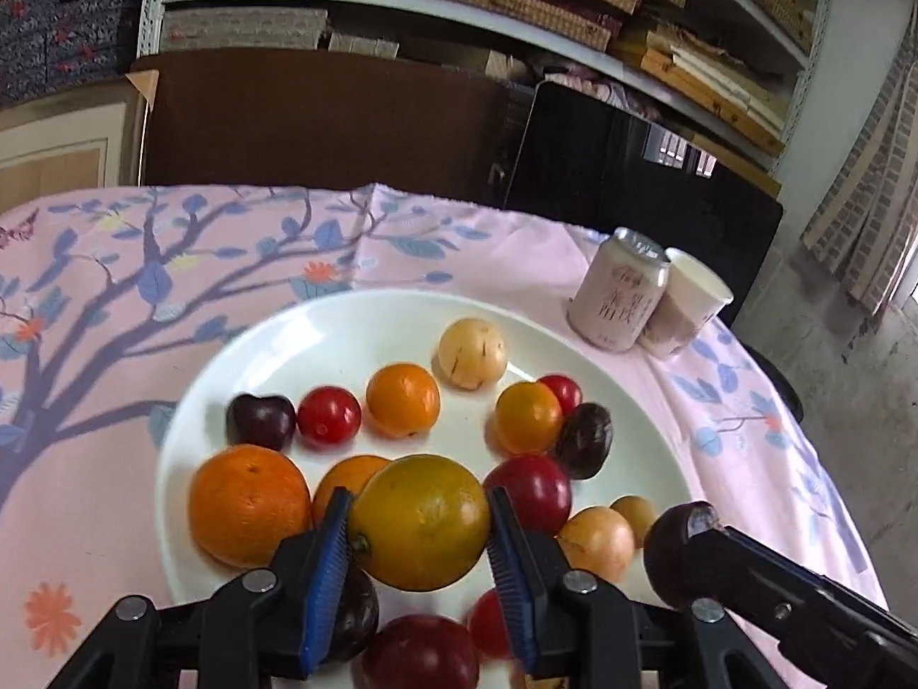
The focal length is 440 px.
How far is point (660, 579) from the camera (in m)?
0.120
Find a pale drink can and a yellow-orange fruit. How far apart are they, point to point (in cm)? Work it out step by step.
Pale drink can: at (620, 299), depth: about 30.7 cm
Yellow-orange fruit: at (421, 519), depth: about 10.3 cm
Difference in the image plane: about 18.8 cm
Depth difference = 30.7 - 10.3 = 20.4 cm
Total distance = sqrt(difference in the image plane^2 + depth difference^2) = sqrt(18.8^2 + 20.4^2) = 27.7 cm
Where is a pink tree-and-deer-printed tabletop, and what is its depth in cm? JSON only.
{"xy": [70, 324], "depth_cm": 22.0}
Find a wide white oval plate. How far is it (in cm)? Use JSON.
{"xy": [198, 415], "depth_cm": 17.0}
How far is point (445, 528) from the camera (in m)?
0.104
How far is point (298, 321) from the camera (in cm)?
22.6
